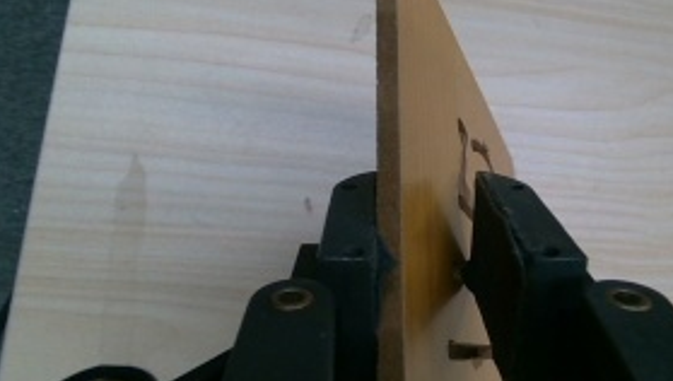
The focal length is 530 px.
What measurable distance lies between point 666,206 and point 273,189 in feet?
0.560

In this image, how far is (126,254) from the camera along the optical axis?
0.592 ft

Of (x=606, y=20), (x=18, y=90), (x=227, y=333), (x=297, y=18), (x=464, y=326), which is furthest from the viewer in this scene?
(x=18, y=90)

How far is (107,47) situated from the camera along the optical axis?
202mm

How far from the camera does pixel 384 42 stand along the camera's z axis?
9.2cm

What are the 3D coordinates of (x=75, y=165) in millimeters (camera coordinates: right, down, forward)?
(-88, -9, 187)

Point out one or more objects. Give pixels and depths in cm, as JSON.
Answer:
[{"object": "board", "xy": [416, 145], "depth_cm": 9.2}]

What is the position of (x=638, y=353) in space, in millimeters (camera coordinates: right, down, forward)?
(36, 19, 58)

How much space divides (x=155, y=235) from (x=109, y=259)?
0.016 metres

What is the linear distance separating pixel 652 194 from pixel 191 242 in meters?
0.193

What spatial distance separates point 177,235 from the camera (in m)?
0.185

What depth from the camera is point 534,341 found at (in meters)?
0.077

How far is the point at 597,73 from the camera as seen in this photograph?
0.235 meters

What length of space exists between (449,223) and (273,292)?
45 mm

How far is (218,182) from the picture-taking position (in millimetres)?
192

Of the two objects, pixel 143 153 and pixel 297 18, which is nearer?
pixel 143 153

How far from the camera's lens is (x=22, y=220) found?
30.47 inches

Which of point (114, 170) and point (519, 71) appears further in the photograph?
point (519, 71)
